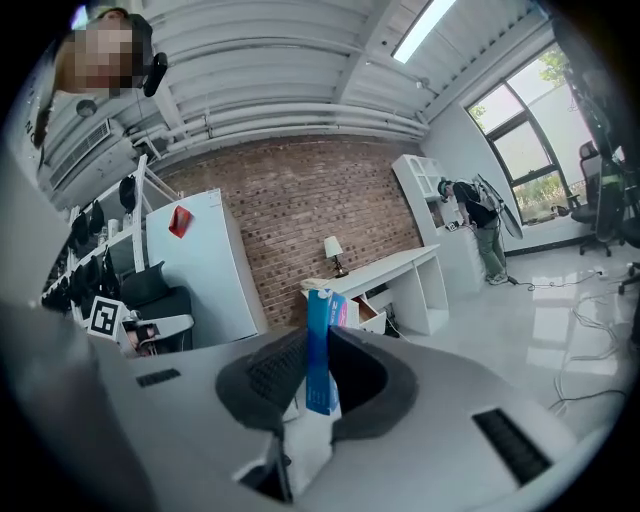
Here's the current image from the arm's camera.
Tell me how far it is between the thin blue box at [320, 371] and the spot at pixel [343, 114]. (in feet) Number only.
7.7

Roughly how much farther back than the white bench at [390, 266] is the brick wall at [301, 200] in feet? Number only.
1.4

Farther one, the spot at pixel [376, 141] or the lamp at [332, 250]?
spot at pixel [376, 141]

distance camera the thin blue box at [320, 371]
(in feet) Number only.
0.3

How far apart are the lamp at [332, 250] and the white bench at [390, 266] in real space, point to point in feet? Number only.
1.7

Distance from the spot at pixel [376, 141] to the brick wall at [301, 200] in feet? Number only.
5.5

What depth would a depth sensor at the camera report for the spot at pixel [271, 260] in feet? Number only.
4.4

